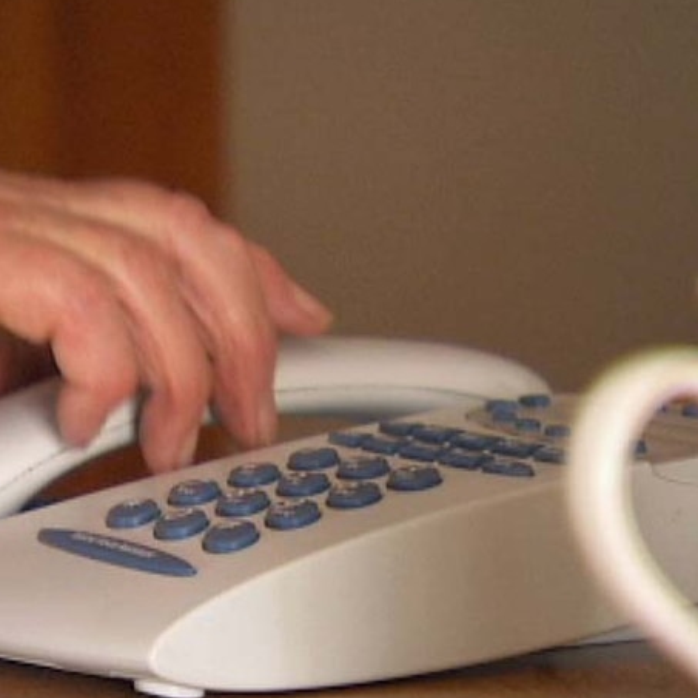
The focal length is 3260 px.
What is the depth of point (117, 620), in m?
0.71
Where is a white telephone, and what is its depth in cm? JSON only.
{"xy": [268, 538], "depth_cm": 72.3}
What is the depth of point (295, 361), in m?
0.84
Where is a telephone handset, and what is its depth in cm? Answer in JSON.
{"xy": [39, 453], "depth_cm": 80.5}
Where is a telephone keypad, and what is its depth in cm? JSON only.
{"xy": [350, 476], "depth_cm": 76.0}
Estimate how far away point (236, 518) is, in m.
0.74
